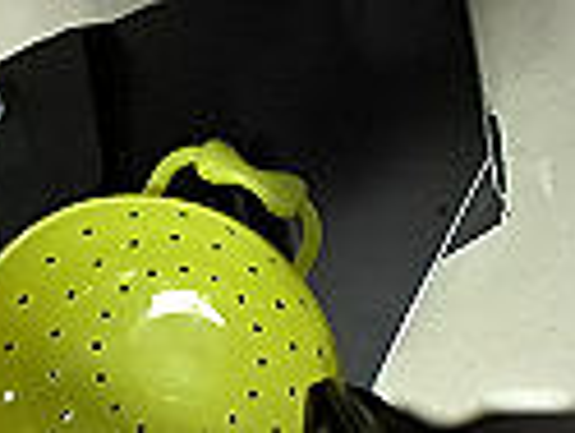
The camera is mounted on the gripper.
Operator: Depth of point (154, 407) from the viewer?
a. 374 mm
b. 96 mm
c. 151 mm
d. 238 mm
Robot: c. 151 mm
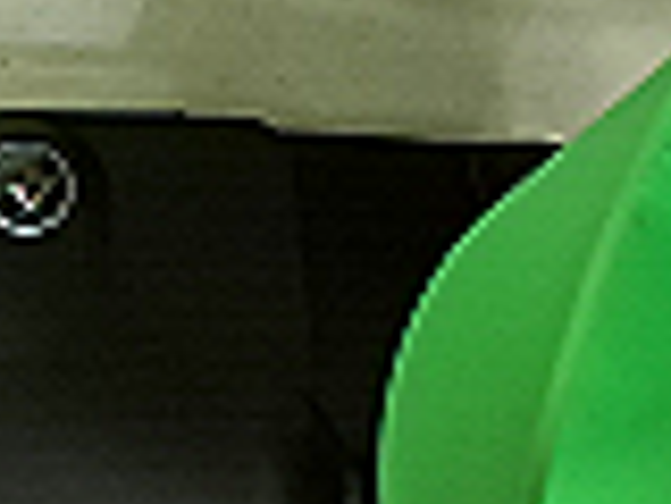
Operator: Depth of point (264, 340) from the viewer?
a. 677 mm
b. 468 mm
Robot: b. 468 mm
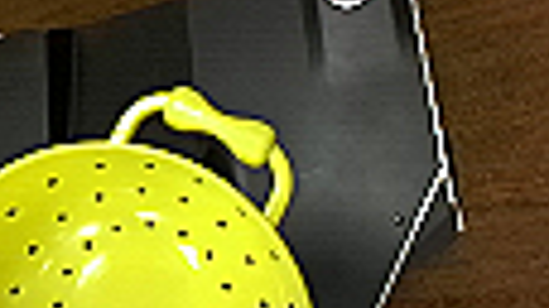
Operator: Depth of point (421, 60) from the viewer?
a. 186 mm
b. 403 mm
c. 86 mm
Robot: b. 403 mm
